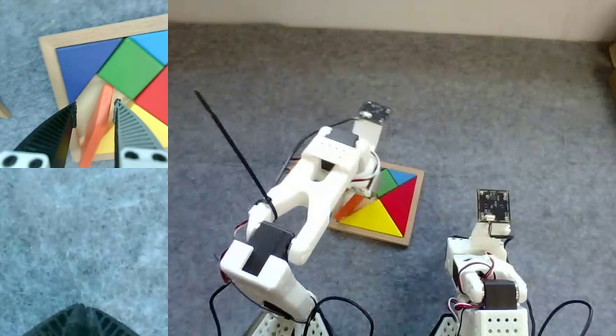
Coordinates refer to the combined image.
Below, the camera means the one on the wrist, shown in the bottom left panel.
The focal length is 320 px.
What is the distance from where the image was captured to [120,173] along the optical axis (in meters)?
0.141

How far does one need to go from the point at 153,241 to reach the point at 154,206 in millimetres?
15

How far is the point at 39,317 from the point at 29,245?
3.1 centimetres

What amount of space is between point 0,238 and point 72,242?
0.031m

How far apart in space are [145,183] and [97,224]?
0.027 meters

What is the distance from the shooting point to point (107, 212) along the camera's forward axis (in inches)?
5.46

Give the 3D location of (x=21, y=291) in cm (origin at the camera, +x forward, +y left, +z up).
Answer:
(13.8, 2.6, -1.7)

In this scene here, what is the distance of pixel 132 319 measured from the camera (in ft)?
0.431

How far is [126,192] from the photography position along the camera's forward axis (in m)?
0.139

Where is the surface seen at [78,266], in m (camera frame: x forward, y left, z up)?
(0.137, 0.002, -0.006)

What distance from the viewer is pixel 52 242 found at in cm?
14.0

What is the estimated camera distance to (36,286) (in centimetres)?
13.8

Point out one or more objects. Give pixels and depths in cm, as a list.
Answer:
- grey tabletop (154, 188): 13.8 cm

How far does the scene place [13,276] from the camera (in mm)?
140

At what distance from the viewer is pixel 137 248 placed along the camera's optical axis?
13.5 cm
